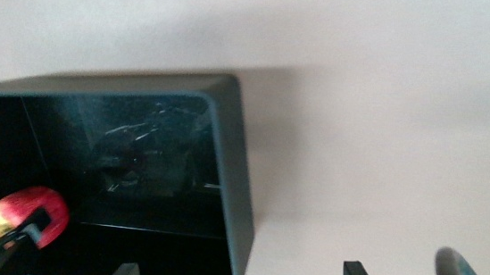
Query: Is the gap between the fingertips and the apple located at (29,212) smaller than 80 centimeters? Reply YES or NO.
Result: YES
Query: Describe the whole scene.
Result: A dark, open container with scuffed inner surfaces sits on the left of a plain, pale surface. A rounded red object with a yellowish patch is partly visible inside it at the left edge of the photo. Small dark parts, likely belonging to the gripper, poke in along the bottom edge, and the right side of the surface is mostly empty.
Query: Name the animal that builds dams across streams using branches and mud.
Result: The beaver builds dams from branches and mud.
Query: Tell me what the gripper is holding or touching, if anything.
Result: It's hard to tell, but a dark part at the lower left is right against the rounded red object and may be touching it.
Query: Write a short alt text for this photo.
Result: A red and yellow rounded object inside a dark bin on a pale surface, seen from a gripper camera.
